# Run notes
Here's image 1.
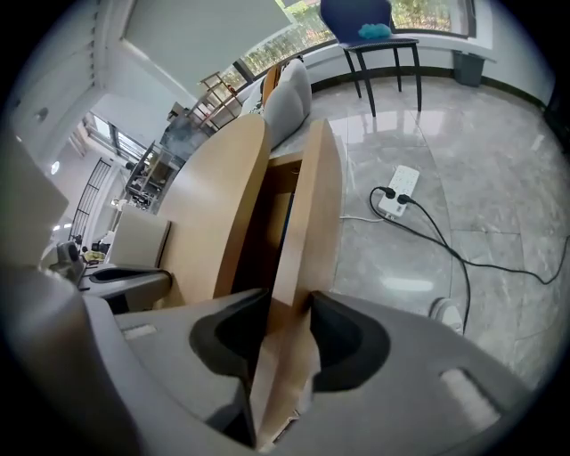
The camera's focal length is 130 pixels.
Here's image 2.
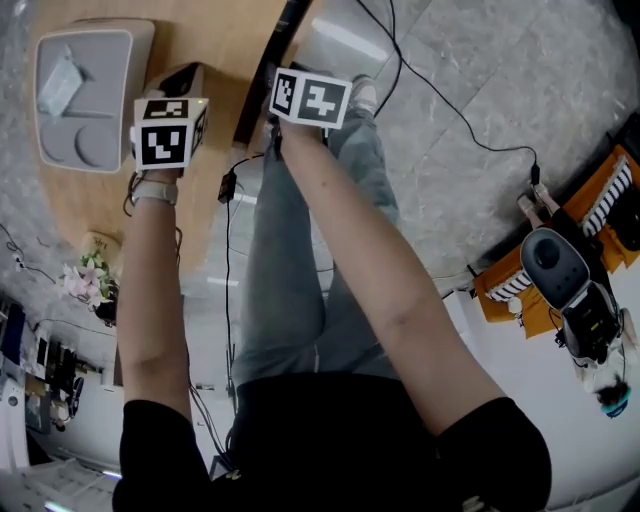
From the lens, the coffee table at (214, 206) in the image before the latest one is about 12.7 centimetres away.
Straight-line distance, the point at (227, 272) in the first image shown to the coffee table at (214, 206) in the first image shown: 6.8 centimetres.
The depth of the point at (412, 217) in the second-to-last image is 37.6 centimetres.
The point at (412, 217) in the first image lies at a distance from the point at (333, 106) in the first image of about 103.7 centimetres.
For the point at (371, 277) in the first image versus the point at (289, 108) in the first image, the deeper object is the point at (289, 108) in the first image.
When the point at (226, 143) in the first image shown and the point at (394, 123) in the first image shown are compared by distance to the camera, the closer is the point at (226, 143) in the first image shown.
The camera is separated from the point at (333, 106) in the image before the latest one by 84.9 centimetres.
